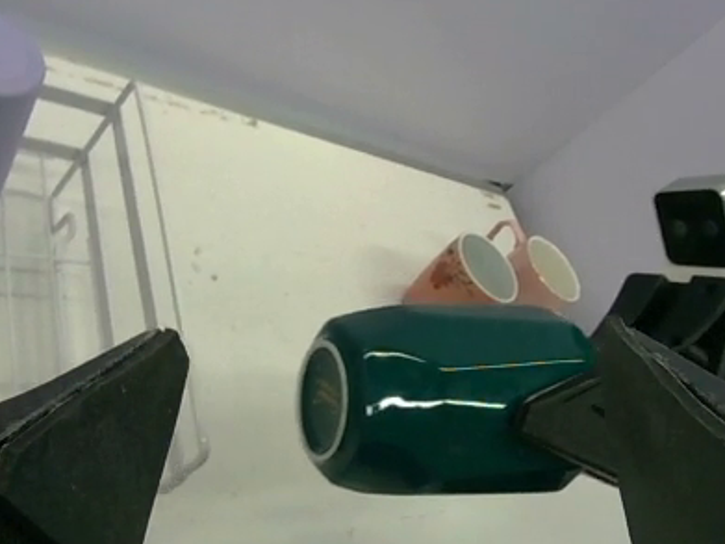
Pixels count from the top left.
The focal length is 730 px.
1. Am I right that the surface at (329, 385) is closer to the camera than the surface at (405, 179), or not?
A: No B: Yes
B
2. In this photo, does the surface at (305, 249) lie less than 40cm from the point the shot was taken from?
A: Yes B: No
B
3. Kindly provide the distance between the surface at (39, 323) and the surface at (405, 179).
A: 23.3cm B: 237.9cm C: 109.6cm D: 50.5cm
D
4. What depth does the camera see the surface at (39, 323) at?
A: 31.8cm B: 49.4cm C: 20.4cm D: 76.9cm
B
